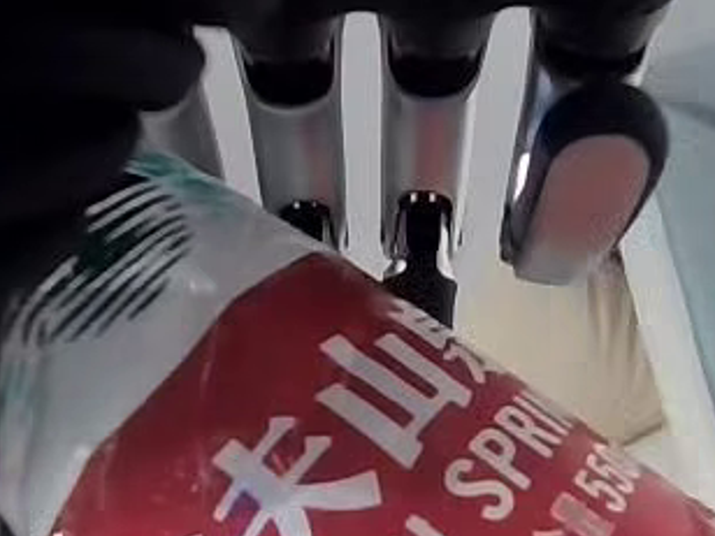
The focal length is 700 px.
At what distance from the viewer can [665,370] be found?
0.601 m

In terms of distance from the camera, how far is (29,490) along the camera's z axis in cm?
7.5

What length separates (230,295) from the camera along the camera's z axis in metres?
0.080

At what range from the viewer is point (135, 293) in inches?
3.08

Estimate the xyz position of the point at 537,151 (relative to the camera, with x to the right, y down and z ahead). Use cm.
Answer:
(2.3, -1.4, 9.4)

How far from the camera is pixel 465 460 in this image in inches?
2.80

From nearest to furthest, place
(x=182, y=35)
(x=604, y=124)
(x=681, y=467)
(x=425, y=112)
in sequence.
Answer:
1. (x=182, y=35)
2. (x=604, y=124)
3. (x=425, y=112)
4. (x=681, y=467)

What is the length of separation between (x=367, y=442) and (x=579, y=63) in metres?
0.051

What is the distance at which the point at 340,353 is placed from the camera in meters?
0.077

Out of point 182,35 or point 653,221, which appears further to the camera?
point 653,221

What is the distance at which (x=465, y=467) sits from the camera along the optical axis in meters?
0.071

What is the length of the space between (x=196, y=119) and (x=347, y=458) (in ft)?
0.252

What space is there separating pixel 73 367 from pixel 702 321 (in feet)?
1.974

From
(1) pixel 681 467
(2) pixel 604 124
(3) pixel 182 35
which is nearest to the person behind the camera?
(3) pixel 182 35

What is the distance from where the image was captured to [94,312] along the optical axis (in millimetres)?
77

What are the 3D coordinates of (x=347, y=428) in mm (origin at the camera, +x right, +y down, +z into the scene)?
(-1, 17, 72)

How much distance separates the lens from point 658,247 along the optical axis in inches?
25.67

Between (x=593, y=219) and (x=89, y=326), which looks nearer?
(x=89, y=326)

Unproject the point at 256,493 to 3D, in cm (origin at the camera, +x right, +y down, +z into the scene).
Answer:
(-1.0, 2.3, 6.8)

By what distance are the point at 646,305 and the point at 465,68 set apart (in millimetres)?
584

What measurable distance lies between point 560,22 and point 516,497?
5.0 cm

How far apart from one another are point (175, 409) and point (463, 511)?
0.106 ft

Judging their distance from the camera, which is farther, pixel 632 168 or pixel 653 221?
pixel 653 221
